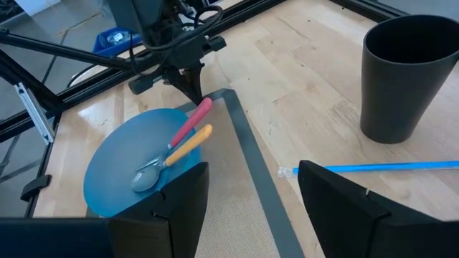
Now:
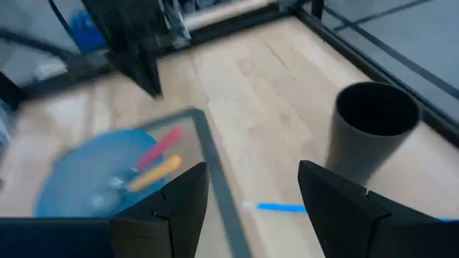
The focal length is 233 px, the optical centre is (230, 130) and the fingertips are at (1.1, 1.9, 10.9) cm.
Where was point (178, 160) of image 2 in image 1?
[209, 128]
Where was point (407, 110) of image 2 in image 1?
[449, 33]
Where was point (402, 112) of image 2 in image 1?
[444, 36]
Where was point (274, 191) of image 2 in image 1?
[307, 155]
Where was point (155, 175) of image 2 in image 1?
[188, 147]
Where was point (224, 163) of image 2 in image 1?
[253, 133]
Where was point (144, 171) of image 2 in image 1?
[178, 145]
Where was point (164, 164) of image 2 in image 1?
[197, 135]
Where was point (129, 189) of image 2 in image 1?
[165, 164]
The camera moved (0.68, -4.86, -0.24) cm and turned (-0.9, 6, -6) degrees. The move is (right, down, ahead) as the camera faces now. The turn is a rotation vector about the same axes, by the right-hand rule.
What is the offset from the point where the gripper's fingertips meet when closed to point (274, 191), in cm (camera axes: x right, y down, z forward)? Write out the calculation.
Same point in image 1: (307, 155)
Lens distortion: small
With the camera's turn undone = (307, 155) rotated by (0.9, -6, 6) degrees = (278, 157)
Shift in y = 157 - 191 = -34 px
Pixels from centre = 157 - 130 = 27 px
Depth = (focal length * move down - pixels from centre * move ahead) / shift = (233 * (-4.86) - 27 * (-0.24)) / (-34) = (-1132.38 - (-6.48)) / (-34) = -1125.9 / (-34) = 33.1 cm
Right of the camera = (x - centre x) * depth / focal length = (274 - 230) * 33.1 / 233 = 6.3 cm
Down from the camera = (y - centre y) * depth / focal length = (191 - 130) * 33.1 / 233 = 8.7 cm
Offset = (right, down, depth) - fingertips = (6.3, 8.7, 33.1) - (1.1, 1.9, 10.9) = (5.2, 6.8, 22.2) cm
Would the fingertips close on that exact spot? no
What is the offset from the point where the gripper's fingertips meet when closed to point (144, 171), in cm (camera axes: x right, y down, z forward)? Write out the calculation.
Same point in image 1: (178, 145)
Lens distortion: small
With the camera's turn undone = (178, 145) rotated by (0.9, -6, 6) degrees = (151, 135)
Shift in y = 135 - 171 = -36 px
Pixels from centre = 135 - 130 = 5 px
Depth = (focal length * move down - pixels from centre * move ahead) / shift = (233 * (-4.86) - 5 * (-0.24)) / (-36) = (-1132.38 - (-1.2)) / (-36) = -1131.18 / (-36) = 31.4 cm
Right of the camera = (x - centre x) * depth / focal length = (144 - 230) * 31.4 / 233 = -11.6 cm
Down from the camera = (y - centre y) * depth / focal length = (171 - 130) * 31.4 / 233 = 5.5 cm
Offset = (right, down, depth) - fingertips = (-11.6, 5.5, 31.4) - (1.1, 1.9, 10.9) = (-12.7, 3.6, 20.5) cm
Would the fingertips close on that exact spot? no
